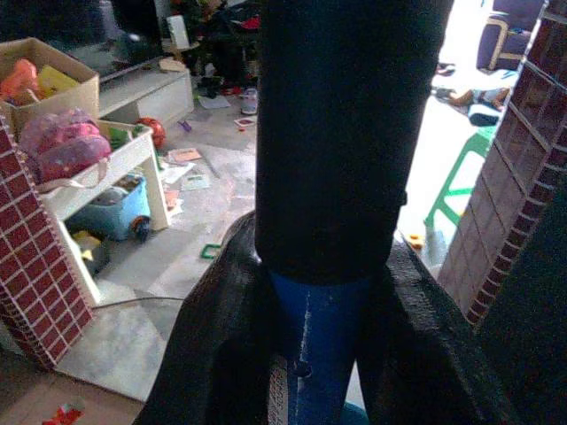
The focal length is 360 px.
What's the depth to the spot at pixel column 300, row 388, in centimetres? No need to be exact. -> 8 centimetres
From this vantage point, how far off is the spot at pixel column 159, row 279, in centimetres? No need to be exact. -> 122 centimetres
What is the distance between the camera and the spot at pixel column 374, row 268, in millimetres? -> 66 millimetres
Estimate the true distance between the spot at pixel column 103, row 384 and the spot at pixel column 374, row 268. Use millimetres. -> 1088 millimetres
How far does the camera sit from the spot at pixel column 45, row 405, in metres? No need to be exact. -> 0.89 metres
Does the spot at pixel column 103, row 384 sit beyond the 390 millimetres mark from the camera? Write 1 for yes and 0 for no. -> 1
